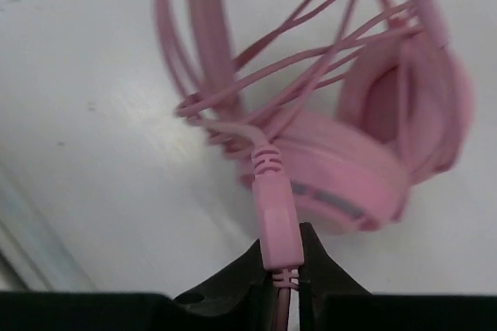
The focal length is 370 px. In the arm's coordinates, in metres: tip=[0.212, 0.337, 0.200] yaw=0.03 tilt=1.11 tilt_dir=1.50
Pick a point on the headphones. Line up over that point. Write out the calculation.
Headphones: at (351, 165)
Where the gripper would land: (259, 252)
Error right in the picture ≈ 0.045 m
Error up in the picture ≈ 0.045 m
Picture right, in the arm's axes = (cos(yaw), sin(yaw)) = (cos(0.03), sin(0.03)) = (1.000, 0.030)
Picture up, in the arm's axes = (-sin(yaw), cos(yaw)) = (-0.030, 1.000)
Move = error right × picture right + error up × picture up = 0.045 × (1.000, 0.030) + 0.045 × (-0.030, 1.000) = (0.044, 0.046) m
New position = tip + move = (0.212, 0.337) + (0.044, 0.046) = (0.256, 0.383) m
Length of the move = √(0.044² + 0.046²) = 0.064 m
Lined up to begin with (within 0.02 m)? 0.064 ≥ 0.02, so no
